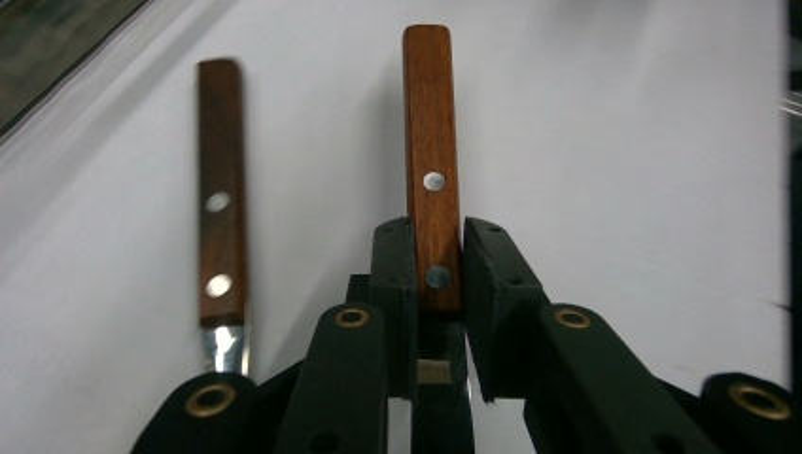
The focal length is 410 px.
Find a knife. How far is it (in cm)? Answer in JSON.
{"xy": [430, 159], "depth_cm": 9.9}
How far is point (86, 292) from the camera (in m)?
0.12
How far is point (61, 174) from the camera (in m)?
0.14
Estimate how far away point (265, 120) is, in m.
0.15
